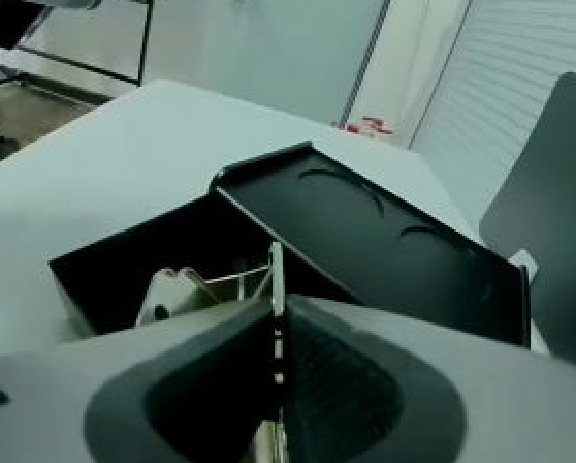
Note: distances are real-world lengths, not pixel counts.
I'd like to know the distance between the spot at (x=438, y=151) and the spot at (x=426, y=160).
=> 4.2 cm.
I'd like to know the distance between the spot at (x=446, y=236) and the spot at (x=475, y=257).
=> 3.1 cm.
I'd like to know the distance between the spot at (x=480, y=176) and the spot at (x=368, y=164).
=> 18.8 cm.
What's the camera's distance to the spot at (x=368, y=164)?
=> 52.6 cm.
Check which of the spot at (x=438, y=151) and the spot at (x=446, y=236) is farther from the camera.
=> The spot at (x=438, y=151).
